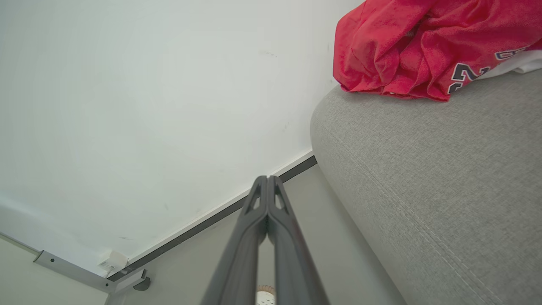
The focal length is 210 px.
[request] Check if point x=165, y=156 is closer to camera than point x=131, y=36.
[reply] Nope.
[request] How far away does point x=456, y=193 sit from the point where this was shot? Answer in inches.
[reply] About 6.8 in.
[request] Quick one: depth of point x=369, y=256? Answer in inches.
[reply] About 19.3 in.
